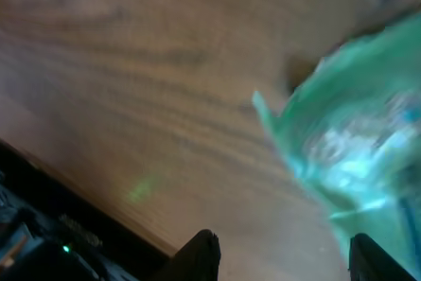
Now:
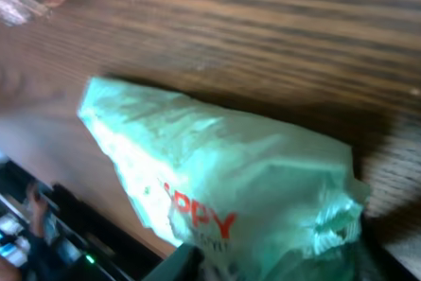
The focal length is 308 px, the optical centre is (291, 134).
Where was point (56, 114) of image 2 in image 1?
[145, 73]
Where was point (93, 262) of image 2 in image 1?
[68, 250]
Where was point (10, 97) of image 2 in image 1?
[36, 27]
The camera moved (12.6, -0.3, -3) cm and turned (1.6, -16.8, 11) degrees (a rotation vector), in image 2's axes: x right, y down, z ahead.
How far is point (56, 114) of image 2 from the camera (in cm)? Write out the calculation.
In image 1: (145, 73)
Lens distortion: small
Without the rotation = (145, 73) rotated by (-1.6, 16.8, -11) degrees = (237, 105)
Disparity in x = 237 − 56 = 181 px
Pixels from centre = 237 − 291 = -54 px
Depth = (focal length × move right − pixels from centre × move ahead) ÷ disparity = (308 × 12.6 − (-54) × (-3)) ÷ 181 = (3880.8 − 162) ÷ 181 = 3718.8 ÷ 181 = 20.5 cm
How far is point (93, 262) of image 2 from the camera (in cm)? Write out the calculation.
In image 1: (68, 250)
Lens distortion: small
Without the rotation = (68, 250) rotated by (-1.6, 16.8, -11) degrees = (204, 271)
Disparity in x = 204 − 93 = 111 px
Pixels from centre = 204 − 291 = -87 px
Depth = (focal length × move right − pixels from centre × move ahead) ÷ disparity = (308 × 12.6 − (-87) × (-3)) ÷ 111 = (3880.8 − 261) ÷ 111 = 3619.8 ÷ 111 = 32.6 cm
